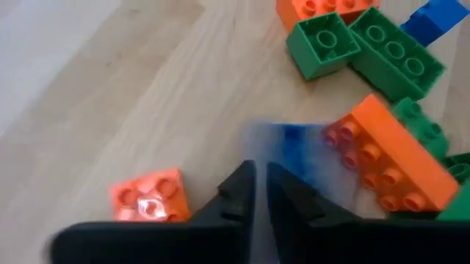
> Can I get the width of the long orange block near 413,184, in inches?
Just about 1.4 in.
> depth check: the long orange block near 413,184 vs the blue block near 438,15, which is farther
The blue block is the farther one.
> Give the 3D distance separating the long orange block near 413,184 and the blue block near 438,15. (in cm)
They're about 11.7 cm apart.
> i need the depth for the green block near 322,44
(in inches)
5.6 in, roughly.
